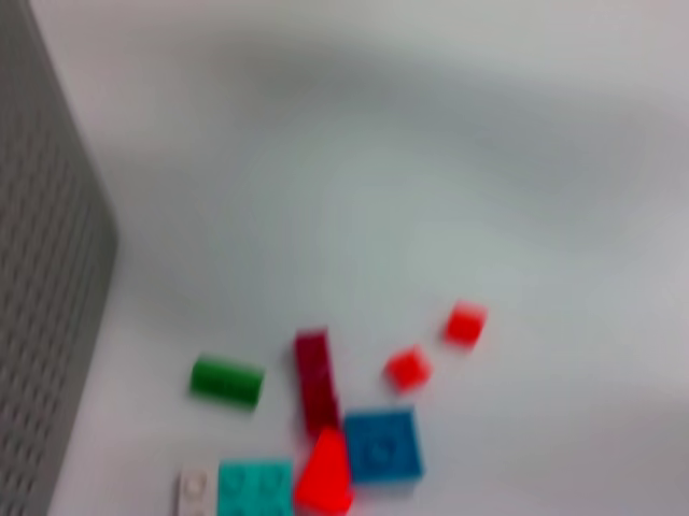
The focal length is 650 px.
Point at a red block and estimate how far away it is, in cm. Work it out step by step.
Location: (407, 370)
Edges: (390, 379), (426, 361)
Apparent span = √((426 - 390)² + (379 - 361)²) = 40 px
Actual span ≈ 1.9 cm
Depth = focal length · actual span / apparent span = 650 · 1.9 / 40 = 30.9 cm
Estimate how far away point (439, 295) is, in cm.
33.0
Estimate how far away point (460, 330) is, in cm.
31.5
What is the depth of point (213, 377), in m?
0.290
